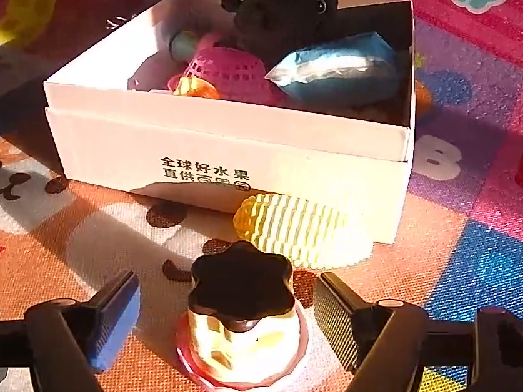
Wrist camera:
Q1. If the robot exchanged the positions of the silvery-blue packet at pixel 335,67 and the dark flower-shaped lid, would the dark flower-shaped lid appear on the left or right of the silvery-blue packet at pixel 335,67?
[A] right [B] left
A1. A

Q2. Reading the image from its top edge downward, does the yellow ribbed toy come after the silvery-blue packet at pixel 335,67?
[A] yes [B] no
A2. A

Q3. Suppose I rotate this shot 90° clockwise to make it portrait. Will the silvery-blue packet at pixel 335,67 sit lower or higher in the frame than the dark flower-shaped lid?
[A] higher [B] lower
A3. B

